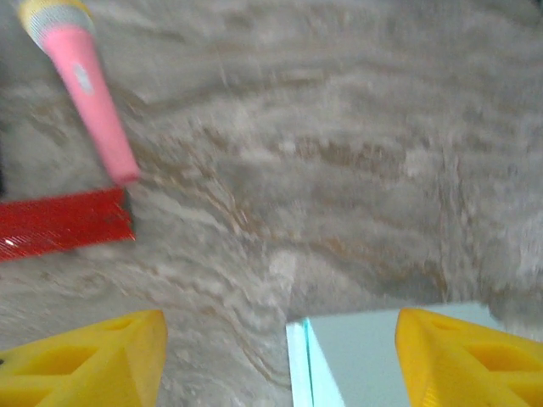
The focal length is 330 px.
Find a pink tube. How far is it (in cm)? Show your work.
Pixel: (69, 44)
Edge pixels: (60, 27), (138, 178)
Size in pixels = √((138 - 60)² + (178 - 27)²) = 170 px
True size ≈ 13.3 cm
Depth = focal length × true size / size in pixels = 330 × 13.3 / 170 = 25.8 cm
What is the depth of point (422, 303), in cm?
29.3
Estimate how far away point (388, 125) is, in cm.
36.0
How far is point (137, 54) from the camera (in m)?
0.319
